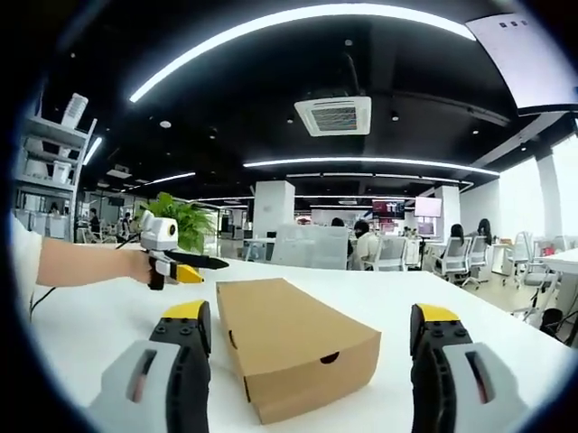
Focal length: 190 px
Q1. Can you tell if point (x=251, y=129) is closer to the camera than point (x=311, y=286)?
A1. no

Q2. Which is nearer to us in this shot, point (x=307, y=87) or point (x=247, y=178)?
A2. point (x=307, y=87)

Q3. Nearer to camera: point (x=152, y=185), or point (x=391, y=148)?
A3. point (x=391, y=148)

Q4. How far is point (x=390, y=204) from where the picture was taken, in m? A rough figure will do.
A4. 3.2 metres

